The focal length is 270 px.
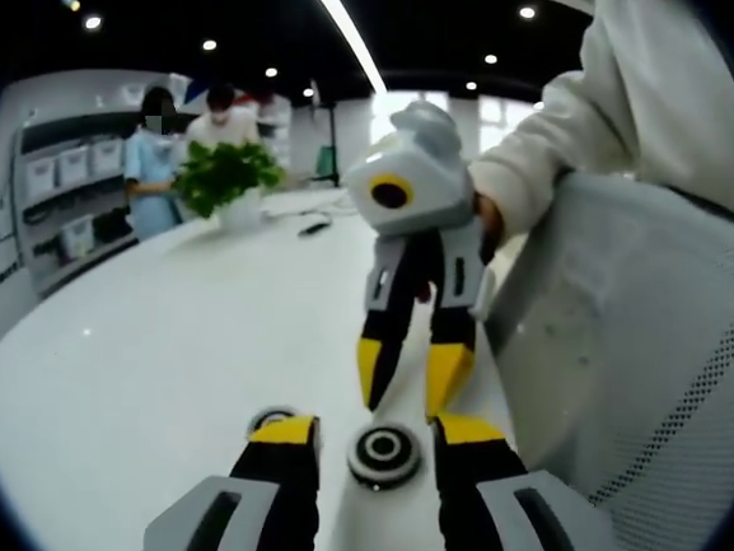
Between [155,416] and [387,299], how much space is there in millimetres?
218

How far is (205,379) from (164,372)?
57 millimetres

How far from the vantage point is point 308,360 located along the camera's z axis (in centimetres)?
23.0

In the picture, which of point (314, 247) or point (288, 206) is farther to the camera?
point (288, 206)

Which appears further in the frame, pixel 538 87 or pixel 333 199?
pixel 538 87

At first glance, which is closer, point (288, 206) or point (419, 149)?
point (419, 149)

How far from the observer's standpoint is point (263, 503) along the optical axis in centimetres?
4.5

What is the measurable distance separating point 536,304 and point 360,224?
1.822 ft

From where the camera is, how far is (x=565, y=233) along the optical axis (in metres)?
0.214

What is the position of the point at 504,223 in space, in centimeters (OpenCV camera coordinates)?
(12.0, -4.7, 21.3)

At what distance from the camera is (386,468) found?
0.116m

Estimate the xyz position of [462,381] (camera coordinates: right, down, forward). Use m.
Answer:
(0.055, 0.061, 0.141)

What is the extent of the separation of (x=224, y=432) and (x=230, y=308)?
0.199 meters

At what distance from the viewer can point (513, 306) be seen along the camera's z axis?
0.863 feet

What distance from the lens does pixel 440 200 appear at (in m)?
0.158

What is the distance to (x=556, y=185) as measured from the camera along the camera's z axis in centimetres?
22.8

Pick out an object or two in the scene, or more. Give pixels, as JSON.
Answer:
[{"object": "white mesh chair", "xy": [645, 348]}]

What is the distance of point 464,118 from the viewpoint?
425.8 centimetres
